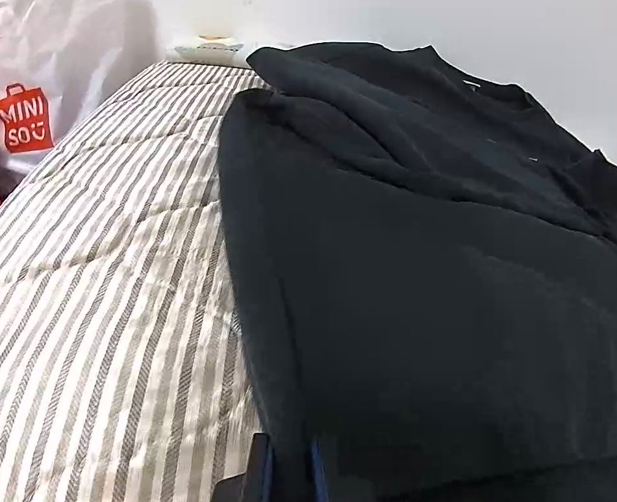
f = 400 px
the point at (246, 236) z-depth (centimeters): 17.1
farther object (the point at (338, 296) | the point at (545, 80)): point at (545, 80)
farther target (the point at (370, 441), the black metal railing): Not in this picture.
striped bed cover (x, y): (69, 348)
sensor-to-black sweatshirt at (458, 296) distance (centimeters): 18.4
